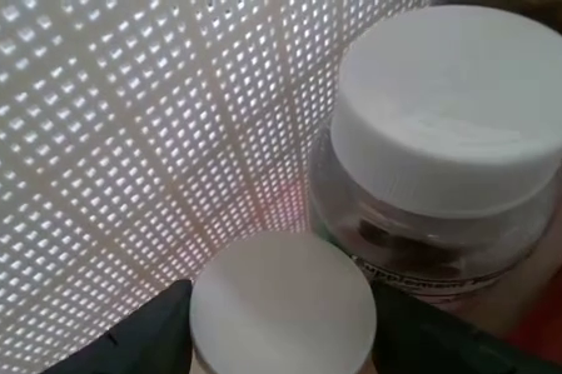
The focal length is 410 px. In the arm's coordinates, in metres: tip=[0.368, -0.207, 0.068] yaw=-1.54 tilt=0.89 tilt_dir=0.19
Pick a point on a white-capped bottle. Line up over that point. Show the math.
White-capped bottle: pixel (282, 337)
Where the gripper would land: (284, 294)
Gap right in the picture ~ 0.000 m
Gap up in the picture ~ -0.014 m
Picture right, in the arm's axes = (cos(yaw), sin(yaw)) = (cos(-1.54), sin(-1.54)) = (0.031, -1.000)
Picture up, in the arm's axes = (-sin(yaw), cos(yaw)) = (1.000, 0.031)
Move = gap right * picture right + gap up * picture up = 0.000 * (0.031, -1.000) + (-0.014) * (1.000, 0.031) = (-0.014, 0.000) m
Goal = tip + move = (0.368, -0.207) + (-0.014, 0.000) = (0.354, -0.207) m
Length of the move = sqrt((-0.014)**2 + 0.000**2) = 0.014 m
Lined up to begin with (within 0.02 m)? 0.014 < 0.02, so yes
